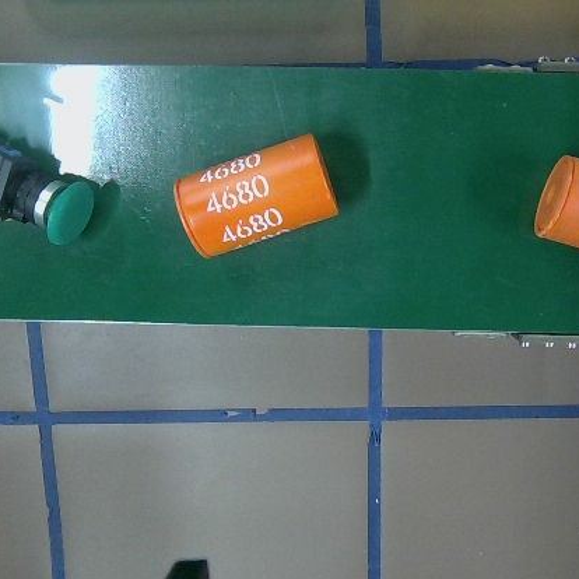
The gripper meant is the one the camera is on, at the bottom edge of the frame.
Along the gripper's pointing direction, how far is the fingertip plane from the green button, in meters? -> 0.221
How far do I need to slide sideways to line up with the green button, in meters? Count right as positive. -> -0.176
In the image seen by the wrist camera, must the arm shift upward or downward to aim at the green button? -> up
